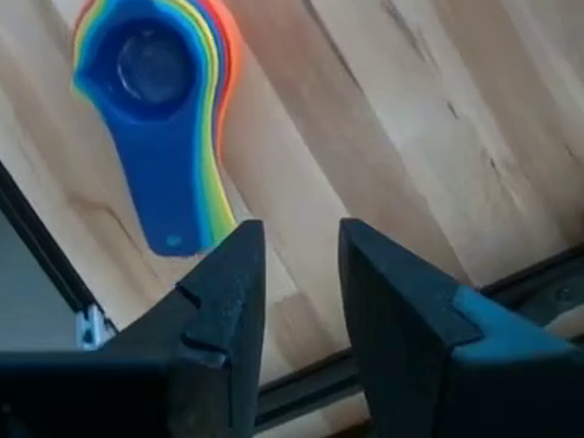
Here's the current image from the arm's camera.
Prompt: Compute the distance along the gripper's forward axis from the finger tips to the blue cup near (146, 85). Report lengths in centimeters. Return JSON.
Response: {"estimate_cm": 15.3}

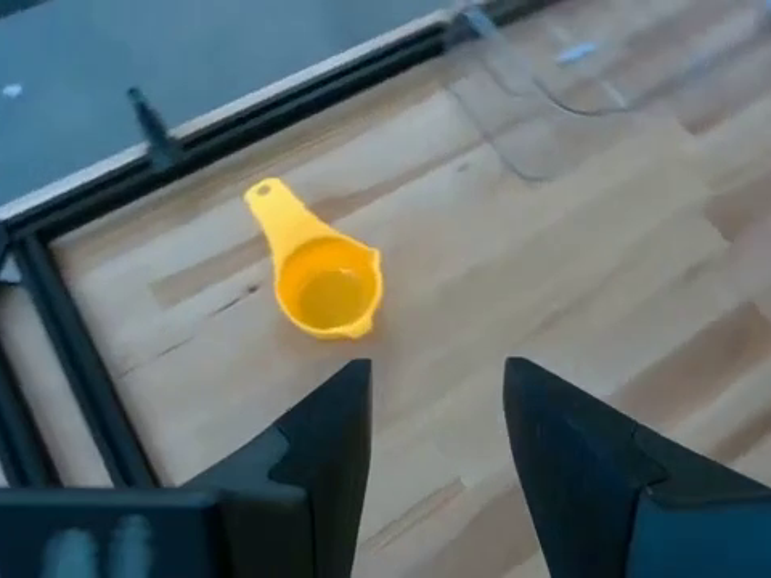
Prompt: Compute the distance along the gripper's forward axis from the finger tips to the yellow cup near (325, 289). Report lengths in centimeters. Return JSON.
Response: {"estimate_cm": 27.4}

